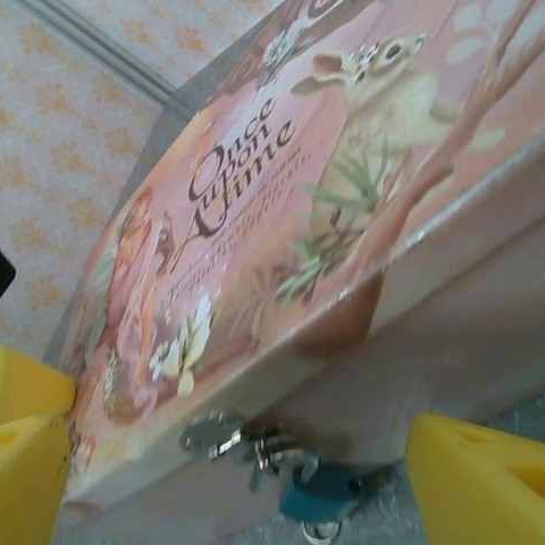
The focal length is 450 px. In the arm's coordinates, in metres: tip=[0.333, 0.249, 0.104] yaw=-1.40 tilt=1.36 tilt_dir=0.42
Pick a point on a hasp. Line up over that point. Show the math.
Hasp: pixel (223, 436)
Going straight down, the gripper lands at: (252, 441)
Offset right in the image ≈ -0.025 m
Offset up in the image ≈ 0.013 m
Image right, in the arm's axes = (cos(yaw), sin(yaw)) = (cos(-1.40), sin(-1.40)) = (0.170, -0.985)
Image up, in the arm's axes = (-sin(yaw), cos(yaw)) = (0.985, 0.170)
Move = offset right × image right + offset up × image up = -0.025 × (0.170, -0.985) + 0.013 × (0.985, 0.170) = (0.009, 0.027) m
Target = tip + move = (0.333, 0.249) + (0.009, 0.027) = (0.342, 0.276) m
Distance to move = √(0.009² + 0.027²) = 0.028 m
Lined up to begin with (within 0.02 m)? 0.028 ≥ 0.02, so no
